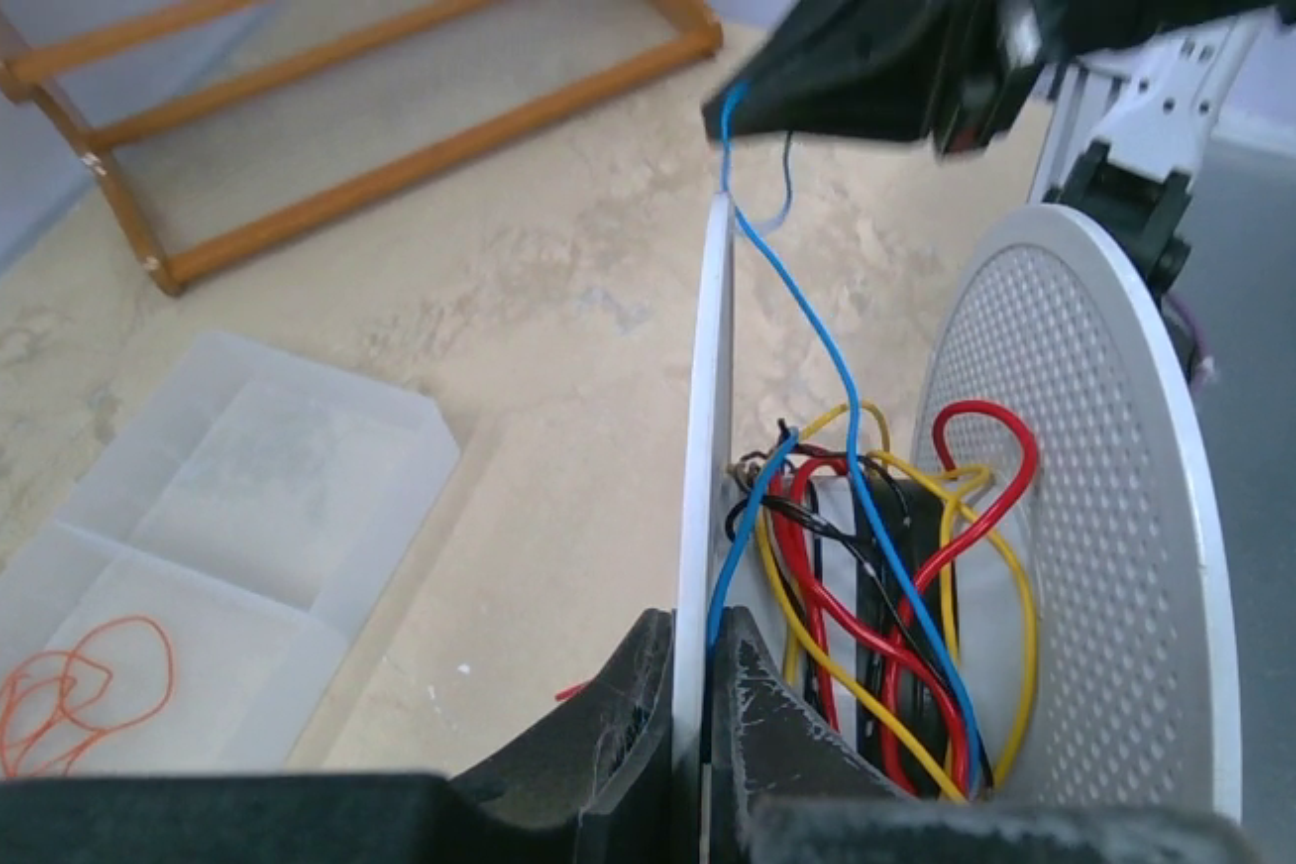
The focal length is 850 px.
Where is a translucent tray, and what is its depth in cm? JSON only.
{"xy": [218, 549], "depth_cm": 52.7}
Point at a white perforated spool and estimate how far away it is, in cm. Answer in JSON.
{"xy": [1053, 347], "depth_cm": 14.8}
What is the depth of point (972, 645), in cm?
15.4
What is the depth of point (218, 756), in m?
0.462
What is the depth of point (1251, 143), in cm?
71.4
